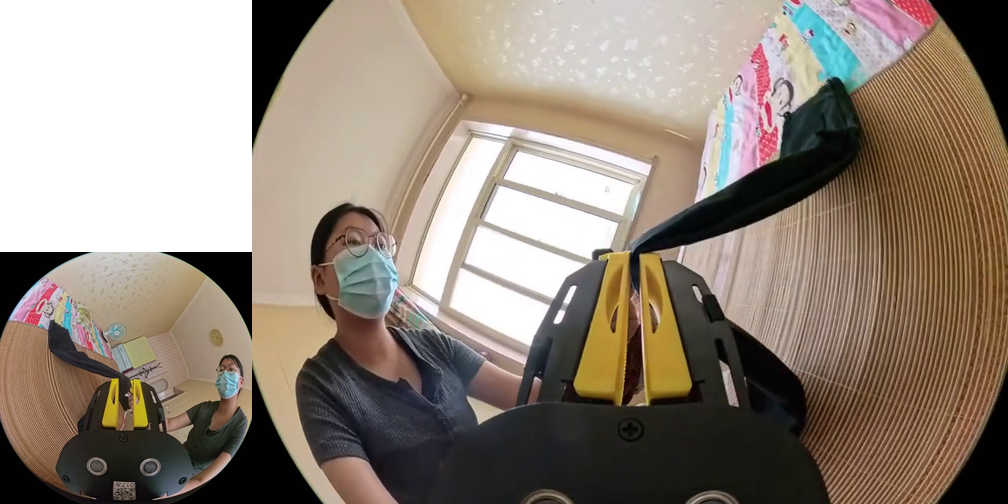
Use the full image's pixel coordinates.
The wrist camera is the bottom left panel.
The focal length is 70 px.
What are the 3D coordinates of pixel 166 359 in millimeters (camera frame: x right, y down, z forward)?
(1632, -891, 2755)

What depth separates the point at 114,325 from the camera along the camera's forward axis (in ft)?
3.902

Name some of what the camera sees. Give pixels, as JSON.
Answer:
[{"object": "black pants", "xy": [76, 357]}, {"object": "striped mat", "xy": [34, 388]}]

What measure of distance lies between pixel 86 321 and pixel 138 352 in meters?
2.043

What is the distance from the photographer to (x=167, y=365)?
278.8cm

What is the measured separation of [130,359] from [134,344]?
58.9 centimetres

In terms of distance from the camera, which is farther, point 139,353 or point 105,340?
point 139,353

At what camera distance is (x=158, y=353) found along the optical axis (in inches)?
108.09

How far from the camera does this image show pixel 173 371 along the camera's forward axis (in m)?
2.805

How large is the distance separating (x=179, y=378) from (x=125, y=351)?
8.605 feet

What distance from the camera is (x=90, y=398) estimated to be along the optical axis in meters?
0.453

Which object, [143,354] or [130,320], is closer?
[130,320]

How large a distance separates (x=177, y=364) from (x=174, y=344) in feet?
2.948

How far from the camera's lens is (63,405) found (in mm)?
244

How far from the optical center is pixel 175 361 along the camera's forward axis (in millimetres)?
2733

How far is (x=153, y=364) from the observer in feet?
9.250

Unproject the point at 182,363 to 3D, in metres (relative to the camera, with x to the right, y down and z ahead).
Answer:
(2.448, -0.805, 2.720)
